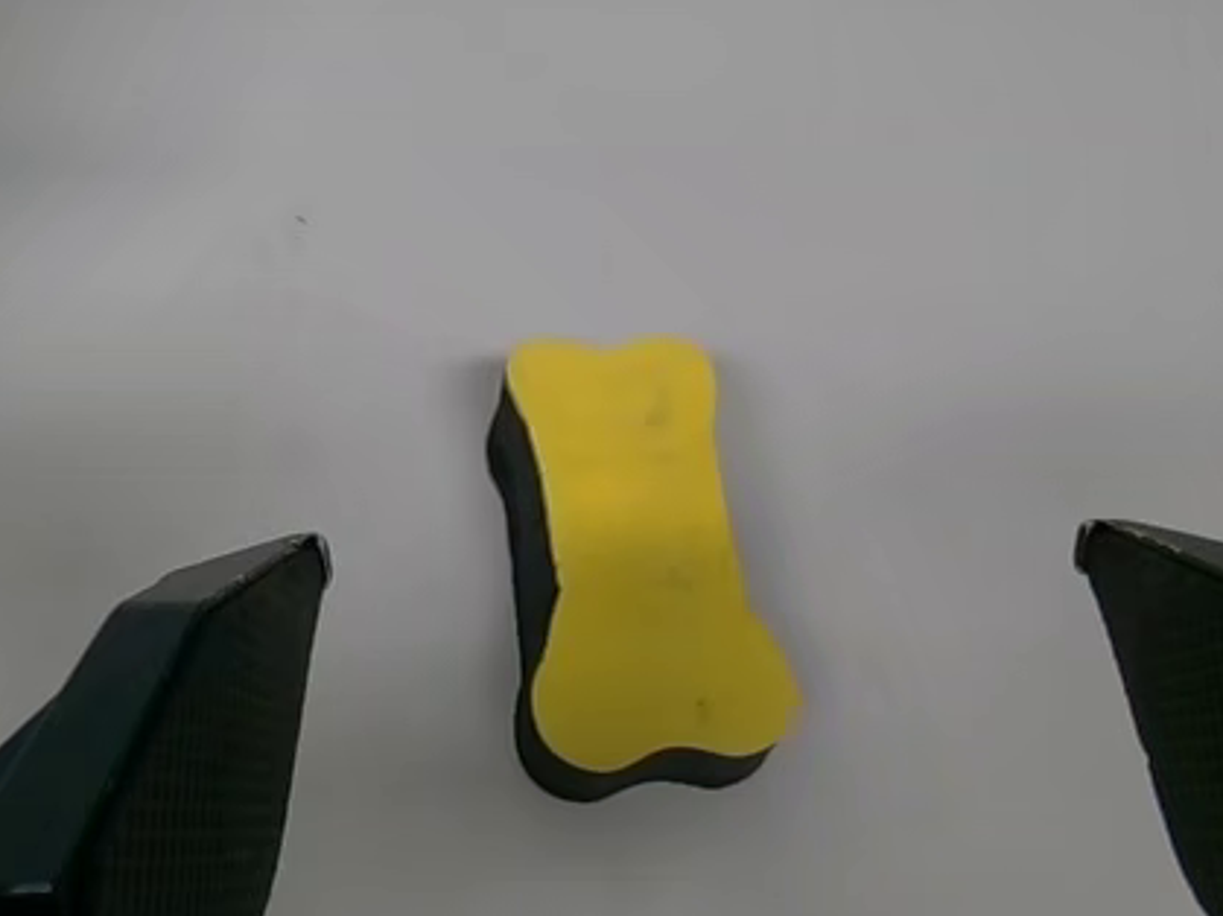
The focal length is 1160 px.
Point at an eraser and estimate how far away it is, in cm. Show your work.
Location: (634, 564)
Edge pixels: (621, 345), (662, 781)
Apparent span = sqrt((662 - 621)**2 + (781 - 345)**2) = 438 px
Physical span ~ 7.2 cm
Distance = focal length * physical span / apparent span = 1160 * 7.2 / 438 = 19.1 cm
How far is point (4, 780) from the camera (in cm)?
6.4
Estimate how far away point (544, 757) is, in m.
0.163
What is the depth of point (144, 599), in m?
0.080
